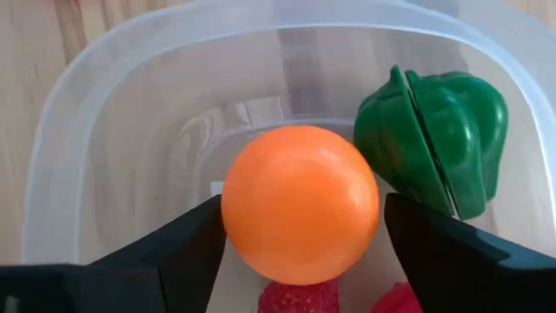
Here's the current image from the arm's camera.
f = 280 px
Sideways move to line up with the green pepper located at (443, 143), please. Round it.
right 4 centimeters
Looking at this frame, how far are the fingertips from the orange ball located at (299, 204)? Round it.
3 centimeters
